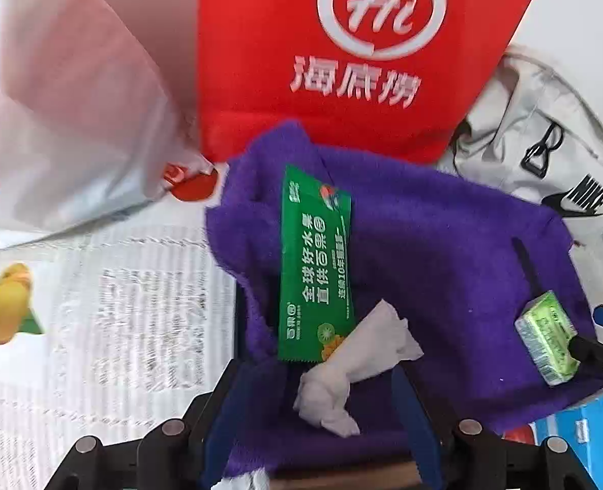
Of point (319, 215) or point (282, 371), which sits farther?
point (319, 215)

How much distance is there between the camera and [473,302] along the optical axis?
223mm

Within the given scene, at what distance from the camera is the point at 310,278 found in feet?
0.595

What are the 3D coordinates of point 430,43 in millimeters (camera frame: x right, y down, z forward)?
(88, -149, 176)

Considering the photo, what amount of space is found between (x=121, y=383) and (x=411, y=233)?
0.785 feet

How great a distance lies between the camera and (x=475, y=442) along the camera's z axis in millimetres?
58

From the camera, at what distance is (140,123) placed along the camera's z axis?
180 mm

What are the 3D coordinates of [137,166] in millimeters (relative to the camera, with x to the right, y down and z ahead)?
(-114, -58, 193)

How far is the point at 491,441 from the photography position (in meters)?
0.056

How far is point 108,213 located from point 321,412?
196mm

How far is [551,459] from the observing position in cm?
4.4

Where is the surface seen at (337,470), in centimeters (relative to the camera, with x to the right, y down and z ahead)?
(1.3, 8.9, 10.0)

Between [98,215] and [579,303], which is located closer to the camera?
[98,215]

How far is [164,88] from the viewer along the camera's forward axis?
19.6cm

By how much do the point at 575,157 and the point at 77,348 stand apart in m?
0.472

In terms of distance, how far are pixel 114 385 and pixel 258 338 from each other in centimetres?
9.8

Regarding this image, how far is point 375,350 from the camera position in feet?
0.556

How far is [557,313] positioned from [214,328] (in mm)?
278

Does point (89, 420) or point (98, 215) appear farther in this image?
point (98, 215)

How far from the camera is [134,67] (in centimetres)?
15.6

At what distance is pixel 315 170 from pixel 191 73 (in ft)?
0.410

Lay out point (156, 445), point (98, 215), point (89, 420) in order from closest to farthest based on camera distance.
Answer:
point (156, 445) → point (89, 420) → point (98, 215)

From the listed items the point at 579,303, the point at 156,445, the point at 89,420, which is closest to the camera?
the point at 156,445
